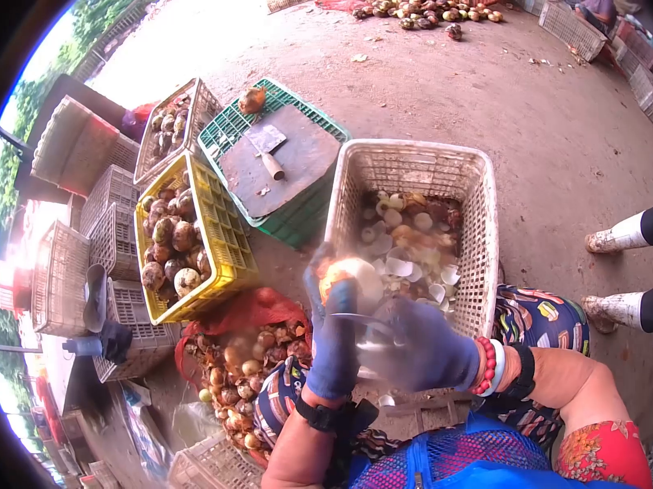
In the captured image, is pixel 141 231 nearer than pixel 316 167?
No

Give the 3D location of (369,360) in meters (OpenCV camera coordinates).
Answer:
(0.042, 0.118, 0.234)

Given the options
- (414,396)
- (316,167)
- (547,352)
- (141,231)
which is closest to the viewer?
(547,352)

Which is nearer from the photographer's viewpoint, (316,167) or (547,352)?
(547,352)

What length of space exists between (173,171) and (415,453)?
108.7 cm

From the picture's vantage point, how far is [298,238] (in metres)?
0.822

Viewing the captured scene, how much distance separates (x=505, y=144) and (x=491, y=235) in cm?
59.3

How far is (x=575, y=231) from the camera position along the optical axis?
0.589 meters

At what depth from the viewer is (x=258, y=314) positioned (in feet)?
2.479

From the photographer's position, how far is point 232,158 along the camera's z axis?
0.678m

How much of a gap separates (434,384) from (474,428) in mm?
130

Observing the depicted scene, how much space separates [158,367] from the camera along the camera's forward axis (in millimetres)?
890

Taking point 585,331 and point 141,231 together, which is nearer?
point 585,331

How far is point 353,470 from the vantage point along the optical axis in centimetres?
27.4

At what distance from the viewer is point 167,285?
2.279 ft

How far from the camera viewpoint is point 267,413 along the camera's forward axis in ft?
1.000

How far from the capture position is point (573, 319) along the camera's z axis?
20.6 centimetres

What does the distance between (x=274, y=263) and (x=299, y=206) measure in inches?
13.44

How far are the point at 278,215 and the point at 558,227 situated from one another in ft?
3.114

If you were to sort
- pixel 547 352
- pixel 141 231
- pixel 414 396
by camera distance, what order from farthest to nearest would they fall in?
pixel 141 231 → pixel 414 396 → pixel 547 352

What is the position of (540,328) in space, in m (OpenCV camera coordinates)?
(0.304, 0.117, 0.247)

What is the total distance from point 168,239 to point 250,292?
1.061 ft

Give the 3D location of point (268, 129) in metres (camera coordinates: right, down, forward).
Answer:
(-0.176, -0.335, 0.665)
